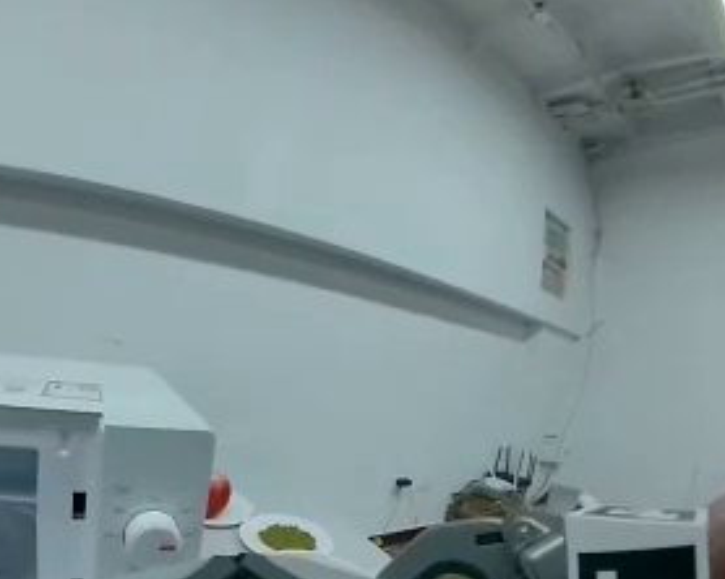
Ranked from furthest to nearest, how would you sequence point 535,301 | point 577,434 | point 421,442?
point 577,434
point 535,301
point 421,442

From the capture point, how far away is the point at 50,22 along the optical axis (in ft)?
3.126

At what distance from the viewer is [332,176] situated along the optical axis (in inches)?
63.91

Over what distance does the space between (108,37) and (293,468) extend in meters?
1.839

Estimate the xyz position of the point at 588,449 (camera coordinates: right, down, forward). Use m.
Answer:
(1.838, 1.168, 2.927)

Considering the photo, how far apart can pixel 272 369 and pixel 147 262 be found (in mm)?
654

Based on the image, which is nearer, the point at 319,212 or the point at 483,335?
the point at 319,212

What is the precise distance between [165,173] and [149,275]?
35.9cm

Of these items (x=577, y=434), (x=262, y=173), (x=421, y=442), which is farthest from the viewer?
(x=577, y=434)

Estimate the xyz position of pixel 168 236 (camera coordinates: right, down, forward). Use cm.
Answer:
(-67.9, -21.3, 130.6)

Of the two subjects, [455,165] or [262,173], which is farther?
[455,165]

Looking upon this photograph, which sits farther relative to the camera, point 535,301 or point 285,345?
point 535,301

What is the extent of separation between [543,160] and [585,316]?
128.6cm

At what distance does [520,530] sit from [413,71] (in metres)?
2.191

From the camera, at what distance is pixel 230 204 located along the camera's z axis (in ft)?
4.378

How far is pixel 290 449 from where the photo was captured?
1597mm

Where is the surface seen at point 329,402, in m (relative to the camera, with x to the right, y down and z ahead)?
(-0.134, 0.507, 1.733)

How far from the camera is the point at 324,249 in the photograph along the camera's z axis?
1.669m

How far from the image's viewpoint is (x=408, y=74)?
1.964 metres

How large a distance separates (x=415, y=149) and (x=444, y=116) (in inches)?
13.56

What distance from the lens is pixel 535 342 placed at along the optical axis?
2.870 meters

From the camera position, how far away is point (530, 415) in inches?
113.41

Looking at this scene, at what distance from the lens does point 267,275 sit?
1554 mm
